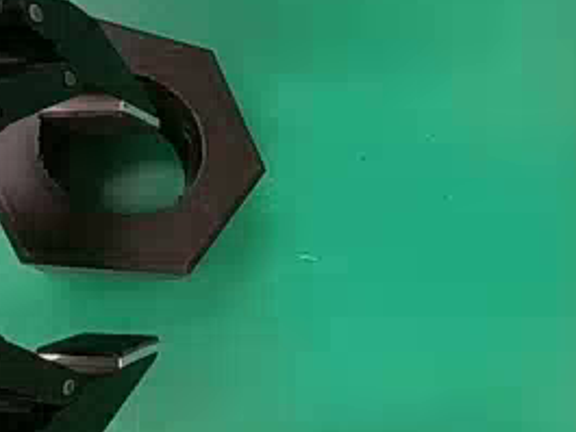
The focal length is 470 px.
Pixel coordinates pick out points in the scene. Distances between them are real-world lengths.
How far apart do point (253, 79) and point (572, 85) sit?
0.260m

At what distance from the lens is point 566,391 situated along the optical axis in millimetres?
329

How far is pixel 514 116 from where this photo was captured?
354 mm

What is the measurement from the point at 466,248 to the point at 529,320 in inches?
2.98

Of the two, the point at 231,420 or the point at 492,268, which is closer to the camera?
the point at 231,420

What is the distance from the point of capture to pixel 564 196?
0.350 m

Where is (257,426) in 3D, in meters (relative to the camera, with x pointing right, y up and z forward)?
(-0.019, -0.135, 0.301)

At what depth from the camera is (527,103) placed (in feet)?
1.170

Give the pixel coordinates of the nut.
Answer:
(220, 170)

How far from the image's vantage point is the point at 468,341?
32.4cm

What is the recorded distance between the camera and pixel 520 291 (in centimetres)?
33.5

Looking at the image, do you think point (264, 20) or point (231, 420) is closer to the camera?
point (231, 420)

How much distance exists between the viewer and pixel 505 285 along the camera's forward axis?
33.4cm

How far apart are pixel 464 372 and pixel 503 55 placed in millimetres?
250

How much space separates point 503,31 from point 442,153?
11.9 cm

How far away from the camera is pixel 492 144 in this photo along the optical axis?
1.145 ft

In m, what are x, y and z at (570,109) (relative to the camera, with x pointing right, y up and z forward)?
(0.232, 0.089, 0.359)
